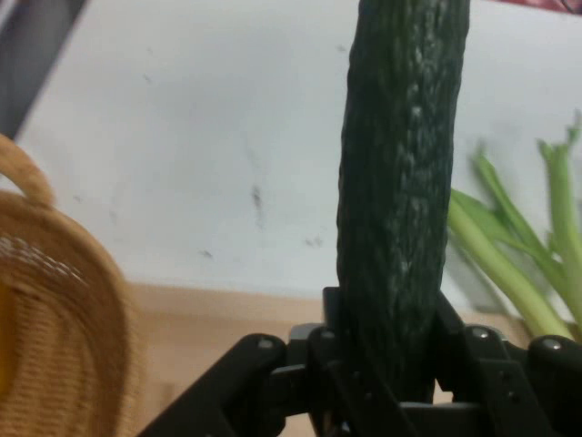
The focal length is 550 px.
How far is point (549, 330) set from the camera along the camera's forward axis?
14.96 inches

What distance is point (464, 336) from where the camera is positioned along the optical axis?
0.133m

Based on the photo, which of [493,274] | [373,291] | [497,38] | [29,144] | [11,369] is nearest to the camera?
[373,291]

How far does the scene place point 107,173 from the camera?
45.4cm

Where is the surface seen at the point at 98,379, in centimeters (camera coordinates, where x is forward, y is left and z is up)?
(36.3, 12.6, -10.6)

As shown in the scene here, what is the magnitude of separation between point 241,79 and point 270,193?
0.119m

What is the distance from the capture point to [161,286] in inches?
16.31

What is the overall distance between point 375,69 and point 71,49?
448 mm

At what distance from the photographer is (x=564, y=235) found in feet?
1.401

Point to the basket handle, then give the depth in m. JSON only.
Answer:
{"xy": [27, 182], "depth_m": 0.341}

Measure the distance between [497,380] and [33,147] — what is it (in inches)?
17.55

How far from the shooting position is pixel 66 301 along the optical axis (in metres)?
0.370

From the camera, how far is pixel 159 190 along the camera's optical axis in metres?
0.450

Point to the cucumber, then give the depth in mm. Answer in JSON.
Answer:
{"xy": [400, 182], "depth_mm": 138}

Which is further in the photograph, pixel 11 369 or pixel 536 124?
pixel 536 124

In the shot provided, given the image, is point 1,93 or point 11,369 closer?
point 11,369

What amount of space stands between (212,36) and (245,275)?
0.780 feet

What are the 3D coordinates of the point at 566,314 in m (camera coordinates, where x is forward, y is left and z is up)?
(0.404, -0.200, -0.070)

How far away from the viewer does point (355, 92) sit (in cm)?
14.4
